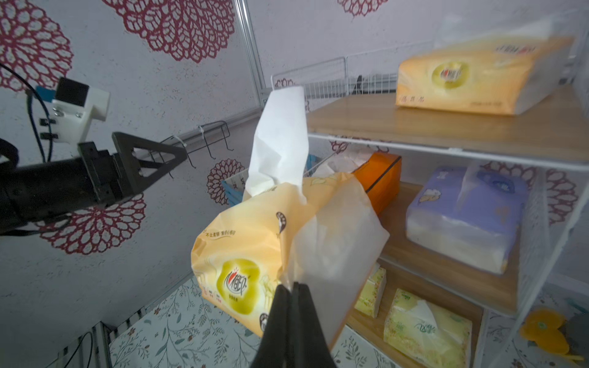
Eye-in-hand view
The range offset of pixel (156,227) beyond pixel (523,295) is 45.0 cm.
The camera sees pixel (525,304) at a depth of 19.7 cm.
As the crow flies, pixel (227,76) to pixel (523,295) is 81.6 cm.
